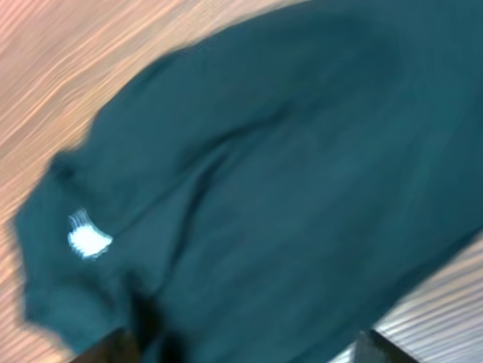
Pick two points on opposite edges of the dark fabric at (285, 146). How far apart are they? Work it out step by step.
Real size ≈ 24.0 cm
Opposite edges: (200, 42), (404, 293)
Apparent size = √((404 - 200)² + (293 - 42)²) = 323 px
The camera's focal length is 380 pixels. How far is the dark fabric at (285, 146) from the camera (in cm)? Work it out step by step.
Distance from the camera = focal length · real size / apparent size = 380 · 24.0 / 323 = 28.2 cm
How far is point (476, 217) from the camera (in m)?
0.233
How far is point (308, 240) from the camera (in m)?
0.272
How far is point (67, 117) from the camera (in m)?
0.357
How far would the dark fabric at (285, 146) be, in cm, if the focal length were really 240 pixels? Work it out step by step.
Distance from the camera = focal length · real size / apparent size = 240 · 24.0 / 323 = 17.8 cm
